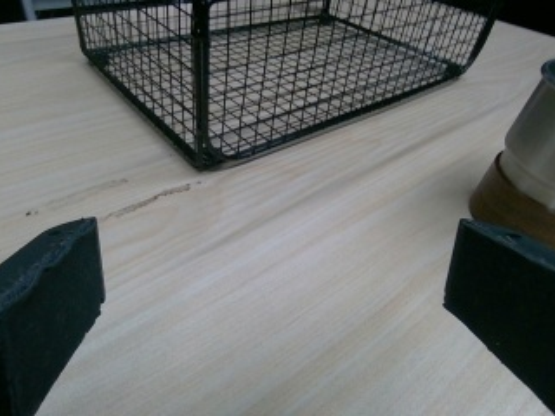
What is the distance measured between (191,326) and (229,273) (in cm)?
3.3

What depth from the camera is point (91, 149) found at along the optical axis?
0.775 feet

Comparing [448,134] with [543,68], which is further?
[448,134]

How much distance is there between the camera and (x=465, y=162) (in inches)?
11.27

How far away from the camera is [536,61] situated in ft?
1.56

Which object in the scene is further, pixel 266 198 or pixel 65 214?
pixel 266 198

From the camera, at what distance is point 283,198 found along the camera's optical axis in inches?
8.96

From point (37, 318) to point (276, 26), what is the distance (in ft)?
1.56

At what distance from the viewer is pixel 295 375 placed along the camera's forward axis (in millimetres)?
148

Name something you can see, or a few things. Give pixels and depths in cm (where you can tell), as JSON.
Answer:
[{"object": "faint scratch", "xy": [141, 203], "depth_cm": 20.8}, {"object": "basket", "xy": [281, 70]}]

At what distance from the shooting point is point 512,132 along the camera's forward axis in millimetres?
207

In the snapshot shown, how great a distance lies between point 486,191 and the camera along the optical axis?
0.23 metres

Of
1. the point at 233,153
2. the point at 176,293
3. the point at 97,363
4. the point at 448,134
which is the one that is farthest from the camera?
the point at 448,134

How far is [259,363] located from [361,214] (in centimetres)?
11.1

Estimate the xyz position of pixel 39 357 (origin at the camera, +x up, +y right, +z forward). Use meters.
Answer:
(-0.026, -0.041, 0.061)

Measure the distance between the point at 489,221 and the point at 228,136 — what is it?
0.17 meters

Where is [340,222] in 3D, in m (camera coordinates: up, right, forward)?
(-0.008, 0.035, 0.218)

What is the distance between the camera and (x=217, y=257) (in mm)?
186
